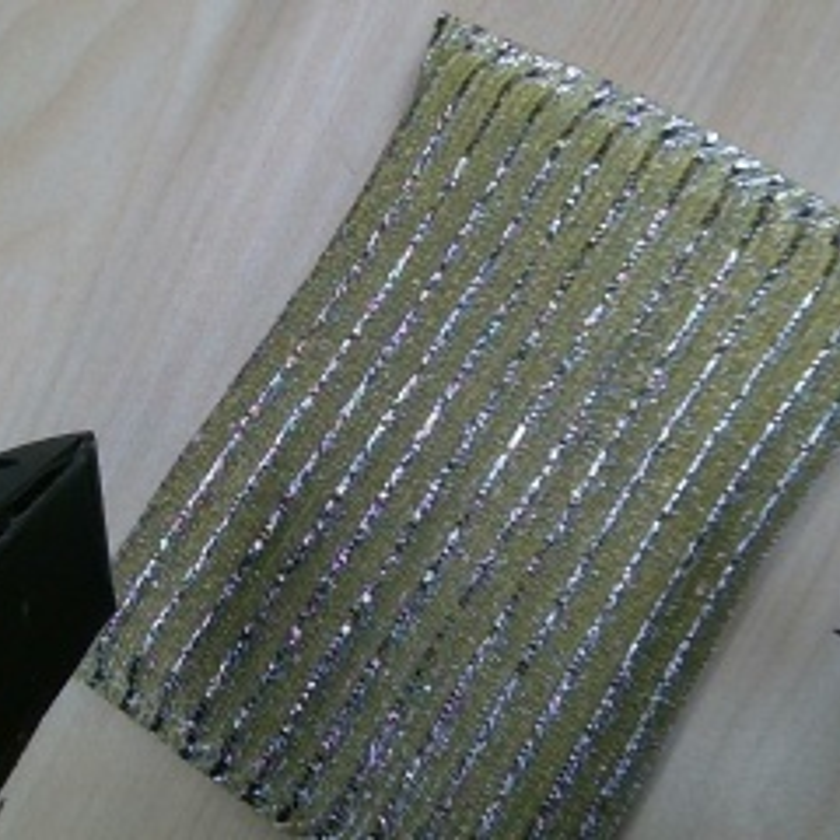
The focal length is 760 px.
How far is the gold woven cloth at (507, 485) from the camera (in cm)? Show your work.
True size ≈ 8.8 cm
Endpoints: (267, 339), (721, 615)
Size in the image = sqrt((721 - 267)^2 + (615 - 339)^2) = 531 px
Depth = focal length * true size / size in the image = 760 * 8.8 / 531 = 12.6 cm
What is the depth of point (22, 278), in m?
0.15
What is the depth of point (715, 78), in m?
0.14
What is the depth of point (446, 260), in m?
0.13
